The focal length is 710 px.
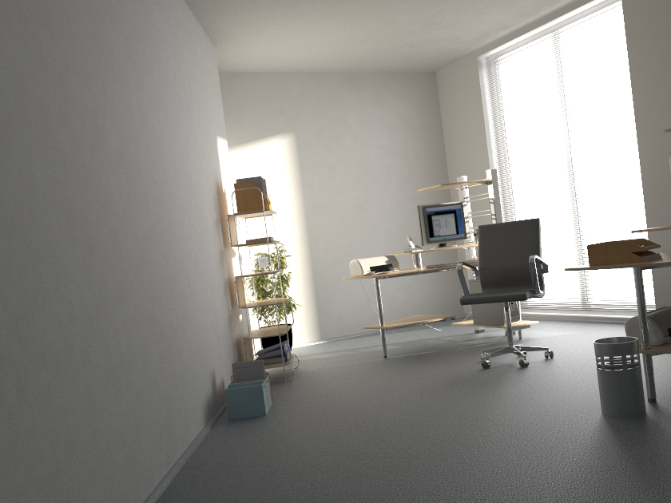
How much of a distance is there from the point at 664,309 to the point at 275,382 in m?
2.97

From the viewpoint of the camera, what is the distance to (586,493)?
255 cm

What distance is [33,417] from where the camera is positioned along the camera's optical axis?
2.10 m

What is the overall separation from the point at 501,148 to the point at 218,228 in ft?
12.0

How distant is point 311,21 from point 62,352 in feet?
14.9

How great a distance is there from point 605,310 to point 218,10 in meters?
4.42

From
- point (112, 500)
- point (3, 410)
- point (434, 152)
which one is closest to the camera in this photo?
point (3, 410)

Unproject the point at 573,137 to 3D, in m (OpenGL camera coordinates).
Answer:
(2.35, 1.12, -7.03)

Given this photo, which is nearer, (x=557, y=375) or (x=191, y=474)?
(x=191, y=474)

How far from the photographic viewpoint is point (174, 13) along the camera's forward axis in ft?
16.3

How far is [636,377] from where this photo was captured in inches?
136

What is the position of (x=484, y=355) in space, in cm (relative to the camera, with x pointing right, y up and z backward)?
(115, -81, -545)

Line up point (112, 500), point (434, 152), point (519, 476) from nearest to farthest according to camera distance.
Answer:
1. point (112, 500)
2. point (519, 476)
3. point (434, 152)

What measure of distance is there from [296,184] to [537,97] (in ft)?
8.77

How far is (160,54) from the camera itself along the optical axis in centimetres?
438

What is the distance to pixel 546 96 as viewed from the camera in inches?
280

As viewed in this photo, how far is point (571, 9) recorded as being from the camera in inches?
261

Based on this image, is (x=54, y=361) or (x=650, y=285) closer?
(x=54, y=361)

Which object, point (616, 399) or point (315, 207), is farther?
point (315, 207)

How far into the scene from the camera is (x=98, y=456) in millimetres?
2553

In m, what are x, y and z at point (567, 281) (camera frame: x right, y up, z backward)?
(2.39, -0.31, -7.30)

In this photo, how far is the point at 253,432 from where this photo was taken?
4.08 meters

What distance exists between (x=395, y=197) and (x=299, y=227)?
1286mm
